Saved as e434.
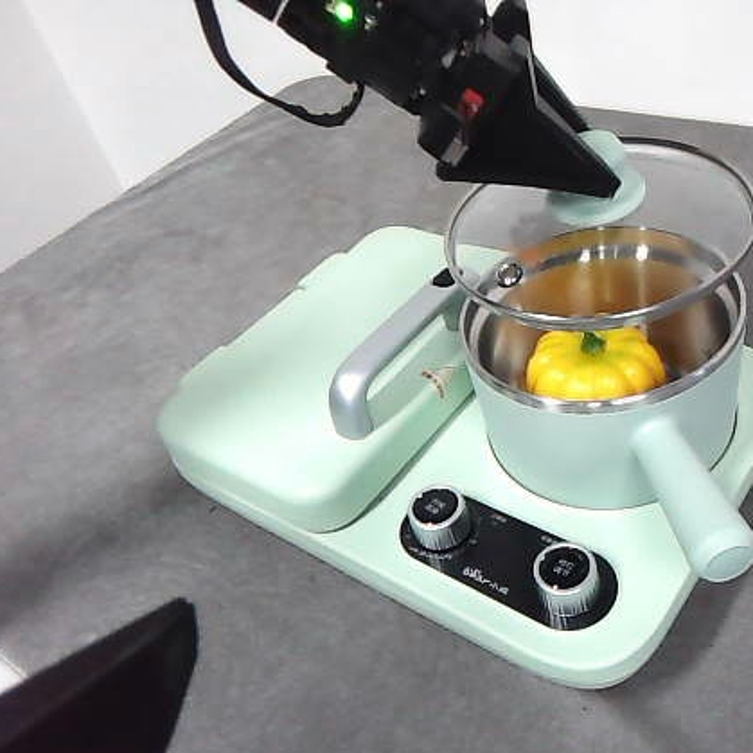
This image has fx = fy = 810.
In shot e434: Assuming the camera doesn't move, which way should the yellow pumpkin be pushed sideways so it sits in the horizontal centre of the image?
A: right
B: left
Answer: B
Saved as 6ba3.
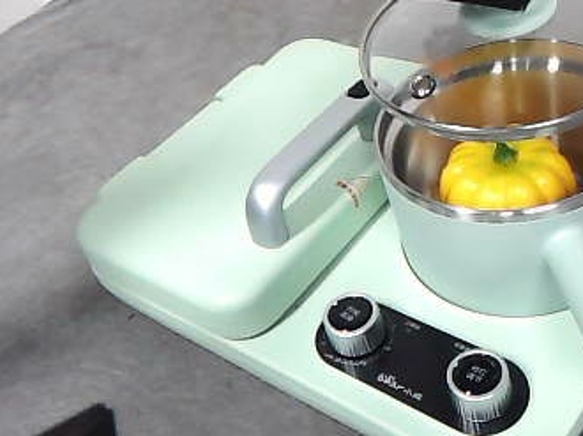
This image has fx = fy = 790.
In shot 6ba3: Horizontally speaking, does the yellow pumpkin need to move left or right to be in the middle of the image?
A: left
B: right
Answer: A
